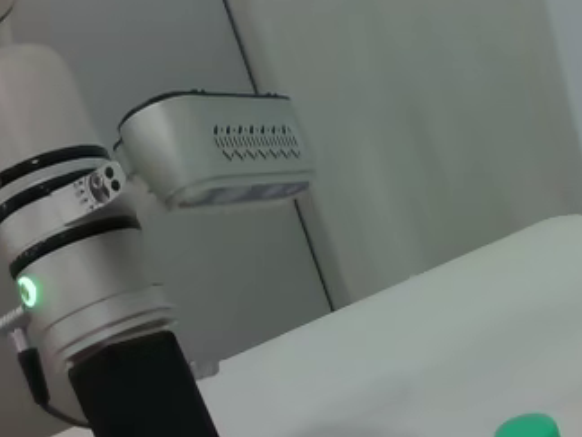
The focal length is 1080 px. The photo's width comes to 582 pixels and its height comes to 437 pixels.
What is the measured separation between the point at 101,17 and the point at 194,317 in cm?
63.8

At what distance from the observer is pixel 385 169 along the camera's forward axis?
68.01 inches

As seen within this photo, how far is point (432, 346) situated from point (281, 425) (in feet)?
0.41

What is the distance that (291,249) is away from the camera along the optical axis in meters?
2.32

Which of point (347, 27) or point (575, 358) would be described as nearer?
point (575, 358)

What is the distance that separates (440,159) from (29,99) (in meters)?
1.08

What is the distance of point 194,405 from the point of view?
46.4cm

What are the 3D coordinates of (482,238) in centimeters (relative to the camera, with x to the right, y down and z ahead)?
(26.2, 2.7, 147.7)

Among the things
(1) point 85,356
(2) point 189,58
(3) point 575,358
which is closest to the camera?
(1) point 85,356

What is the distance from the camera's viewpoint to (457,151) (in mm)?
1454

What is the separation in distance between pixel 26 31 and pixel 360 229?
757 mm

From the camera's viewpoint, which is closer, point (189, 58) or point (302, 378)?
point (302, 378)

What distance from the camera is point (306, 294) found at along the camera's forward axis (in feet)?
7.69

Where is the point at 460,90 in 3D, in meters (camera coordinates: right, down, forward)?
(0.216, -0.163, 1.374)

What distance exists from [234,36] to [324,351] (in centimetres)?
147.3

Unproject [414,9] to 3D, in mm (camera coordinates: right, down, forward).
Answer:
(160, -273, 1416)

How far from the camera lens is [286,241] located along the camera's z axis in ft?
7.59

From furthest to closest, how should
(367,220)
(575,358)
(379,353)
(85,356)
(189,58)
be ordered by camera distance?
(189,58)
(367,220)
(379,353)
(575,358)
(85,356)

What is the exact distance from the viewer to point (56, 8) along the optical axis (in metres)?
2.16

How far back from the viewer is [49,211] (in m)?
0.46

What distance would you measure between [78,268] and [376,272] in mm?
1542

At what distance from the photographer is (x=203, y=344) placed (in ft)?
7.66
